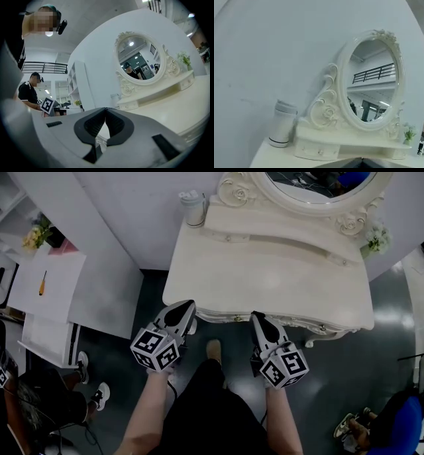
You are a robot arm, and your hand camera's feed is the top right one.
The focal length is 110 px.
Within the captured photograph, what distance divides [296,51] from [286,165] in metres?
0.492

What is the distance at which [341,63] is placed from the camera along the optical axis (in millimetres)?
570

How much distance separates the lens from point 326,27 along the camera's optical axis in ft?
2.110

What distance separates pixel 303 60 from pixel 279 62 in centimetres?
11.7

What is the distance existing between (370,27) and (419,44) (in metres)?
0.758

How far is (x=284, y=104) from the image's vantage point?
1.464 feet

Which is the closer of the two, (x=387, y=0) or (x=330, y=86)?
(x=330, y=86)

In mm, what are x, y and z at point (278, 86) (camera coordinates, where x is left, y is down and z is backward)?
(192, 10, -555)

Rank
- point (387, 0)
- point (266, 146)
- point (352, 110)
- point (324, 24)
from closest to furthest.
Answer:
point (266, 146)
point (352, 110)
point (324, 24)
point (387, 0)

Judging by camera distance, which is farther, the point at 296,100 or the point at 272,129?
the point at 296,100

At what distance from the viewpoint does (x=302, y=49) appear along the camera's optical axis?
601 mm

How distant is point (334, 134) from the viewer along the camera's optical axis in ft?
1.693

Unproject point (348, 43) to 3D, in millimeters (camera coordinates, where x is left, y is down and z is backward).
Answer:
(-155, -233, -612)

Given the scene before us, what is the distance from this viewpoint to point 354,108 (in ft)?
2.023

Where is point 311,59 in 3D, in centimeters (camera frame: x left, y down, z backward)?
(4.0, -12.4, -60.5)

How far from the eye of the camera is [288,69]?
22.62 inches

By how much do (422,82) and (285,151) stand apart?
1346mm

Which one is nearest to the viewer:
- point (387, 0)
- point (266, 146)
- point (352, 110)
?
point (266, 146)

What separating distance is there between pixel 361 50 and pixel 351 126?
47.7 centimetres

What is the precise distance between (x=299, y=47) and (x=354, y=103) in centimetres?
42.6

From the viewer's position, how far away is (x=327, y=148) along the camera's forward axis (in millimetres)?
395

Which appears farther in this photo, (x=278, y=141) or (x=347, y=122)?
(x=347, y=122)

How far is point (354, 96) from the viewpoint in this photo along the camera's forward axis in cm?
62.9
